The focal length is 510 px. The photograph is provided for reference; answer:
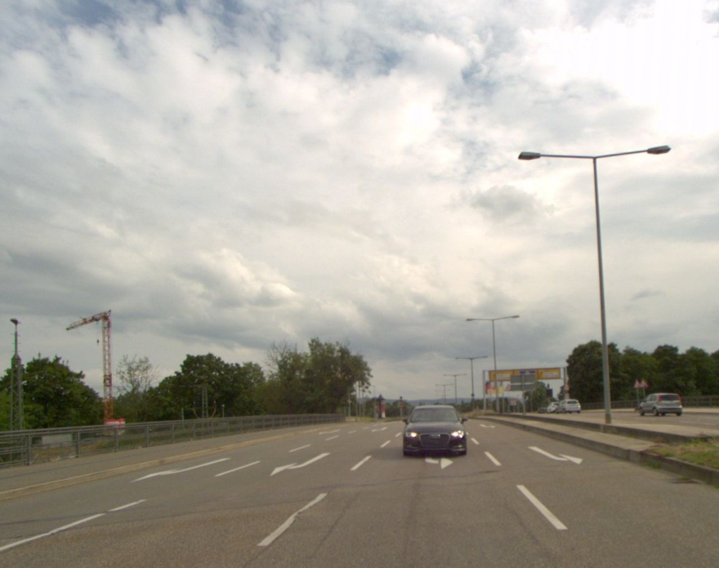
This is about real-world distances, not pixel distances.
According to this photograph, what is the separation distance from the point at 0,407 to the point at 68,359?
59.6 feet

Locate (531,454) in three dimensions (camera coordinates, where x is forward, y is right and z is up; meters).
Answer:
(14.35, 5.23, -5.04)

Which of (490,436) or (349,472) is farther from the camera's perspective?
(490,436)

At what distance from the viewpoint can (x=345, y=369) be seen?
62.6 metres

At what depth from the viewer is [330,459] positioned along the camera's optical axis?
589 inches

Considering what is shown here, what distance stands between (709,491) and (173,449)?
18698mm

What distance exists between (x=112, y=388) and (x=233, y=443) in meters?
63.3

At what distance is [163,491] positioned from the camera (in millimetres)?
10807

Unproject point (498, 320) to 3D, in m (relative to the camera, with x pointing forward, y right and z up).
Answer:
(53.63, 14.93, -3.75)

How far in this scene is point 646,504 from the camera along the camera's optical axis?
7.24 metres

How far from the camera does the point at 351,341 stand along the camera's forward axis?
63.1 metres

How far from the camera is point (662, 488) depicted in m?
8.35

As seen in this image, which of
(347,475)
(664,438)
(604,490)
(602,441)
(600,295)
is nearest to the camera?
(604,490)

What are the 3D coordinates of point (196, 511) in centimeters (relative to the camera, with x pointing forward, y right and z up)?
(818, -268, -372)

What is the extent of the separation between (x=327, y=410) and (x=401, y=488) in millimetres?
53349

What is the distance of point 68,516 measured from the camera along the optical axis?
8.61m

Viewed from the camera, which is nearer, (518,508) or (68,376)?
(518,508)

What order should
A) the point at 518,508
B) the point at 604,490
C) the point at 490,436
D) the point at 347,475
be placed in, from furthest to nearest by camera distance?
the point at 490,436
the point at 347,475
the point at 604,490
the point at 518,508

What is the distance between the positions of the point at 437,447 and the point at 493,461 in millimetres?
1589

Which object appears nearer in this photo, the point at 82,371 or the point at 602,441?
the point at 602,441

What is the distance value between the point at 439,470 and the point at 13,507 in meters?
8.77

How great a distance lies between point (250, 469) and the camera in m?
13.7

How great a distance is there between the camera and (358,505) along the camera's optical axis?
789 centimetres
